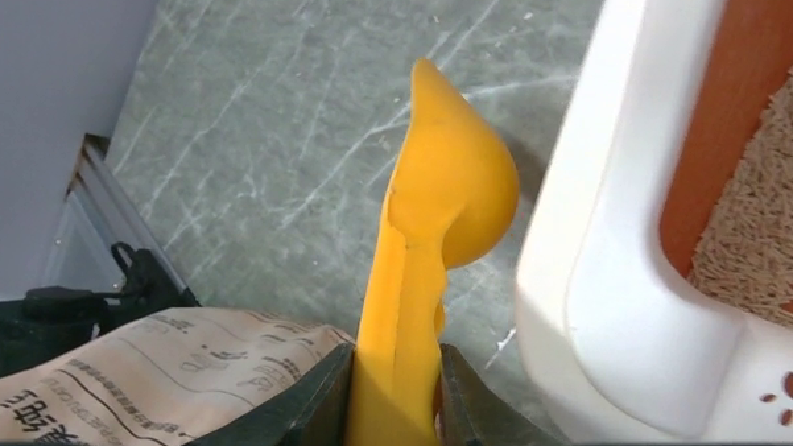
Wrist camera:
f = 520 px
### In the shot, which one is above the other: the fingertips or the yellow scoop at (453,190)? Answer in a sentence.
The yellow scoop at (453,190) appears above the fingertips in the shot.

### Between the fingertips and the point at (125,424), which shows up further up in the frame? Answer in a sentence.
In the frame, the fingertips appear further up.

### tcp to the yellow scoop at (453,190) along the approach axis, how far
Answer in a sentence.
The axial distance from the jaws to the yellow scoop at (453,190) is 5.6 centimeters.

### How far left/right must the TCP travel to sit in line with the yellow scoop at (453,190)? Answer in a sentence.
To line the gripper up with the yellow scoop at (453,190), it needs to move 1.8 centimeters right.

